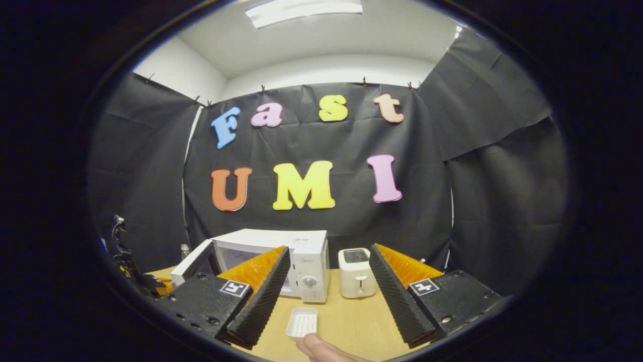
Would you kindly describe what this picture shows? A fisheye view from between two gripper jaws shows a wooden table with a few white items and a person's hand, in front of black curtains with colourful letters.
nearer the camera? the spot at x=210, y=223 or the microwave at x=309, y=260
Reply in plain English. The microwave at x=309, y=260, I think.
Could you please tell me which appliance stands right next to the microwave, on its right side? A small white appliance with a dark window on top stands to the right of the microwave.
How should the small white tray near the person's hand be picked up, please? Gently, by its opposite sides, keeping it level.
